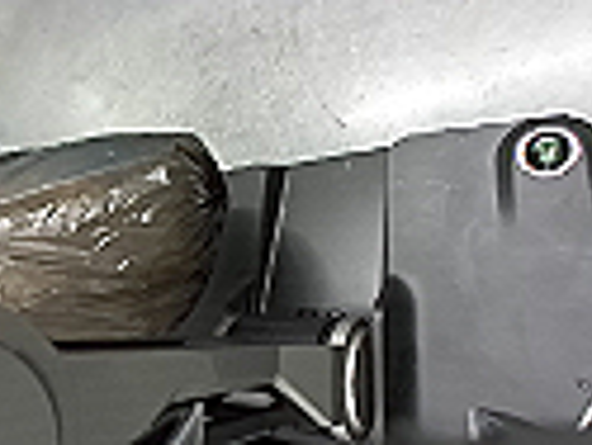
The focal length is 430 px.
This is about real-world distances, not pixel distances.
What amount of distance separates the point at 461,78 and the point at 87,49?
50.79 inches

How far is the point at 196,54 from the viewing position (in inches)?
46.84

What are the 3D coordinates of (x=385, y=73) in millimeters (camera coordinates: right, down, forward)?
(184, -307, 885)

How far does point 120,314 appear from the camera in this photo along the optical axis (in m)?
0.425

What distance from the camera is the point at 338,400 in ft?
1.333

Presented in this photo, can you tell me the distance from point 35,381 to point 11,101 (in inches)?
76.36

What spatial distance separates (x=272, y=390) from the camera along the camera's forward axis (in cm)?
36.0

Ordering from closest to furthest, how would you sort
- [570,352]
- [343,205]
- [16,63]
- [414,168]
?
[570,352], [414,168], [343,205], [16,63]

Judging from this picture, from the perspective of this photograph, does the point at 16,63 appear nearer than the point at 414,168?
No

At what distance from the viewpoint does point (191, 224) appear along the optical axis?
44.1cm

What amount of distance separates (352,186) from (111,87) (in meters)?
1.082

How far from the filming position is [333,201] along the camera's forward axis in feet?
2.080

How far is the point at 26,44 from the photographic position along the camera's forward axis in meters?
1.742

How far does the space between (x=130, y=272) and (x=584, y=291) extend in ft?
1.421

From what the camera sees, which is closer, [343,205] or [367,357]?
[367,357]

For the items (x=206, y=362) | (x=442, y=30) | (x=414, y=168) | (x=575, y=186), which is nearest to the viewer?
(x=206, y=362)

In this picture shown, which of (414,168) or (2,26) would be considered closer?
(414,168)

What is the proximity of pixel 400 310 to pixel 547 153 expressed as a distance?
0.729ft

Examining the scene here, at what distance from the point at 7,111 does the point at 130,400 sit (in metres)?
1.928

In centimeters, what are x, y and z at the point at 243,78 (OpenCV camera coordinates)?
(-13.2, -36.6, 107.9)

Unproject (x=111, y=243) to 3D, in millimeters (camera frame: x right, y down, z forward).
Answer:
(-176, 20, 403)

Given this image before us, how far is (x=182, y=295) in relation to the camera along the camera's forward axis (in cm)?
45.8

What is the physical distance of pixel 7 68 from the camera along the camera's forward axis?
1.789 m
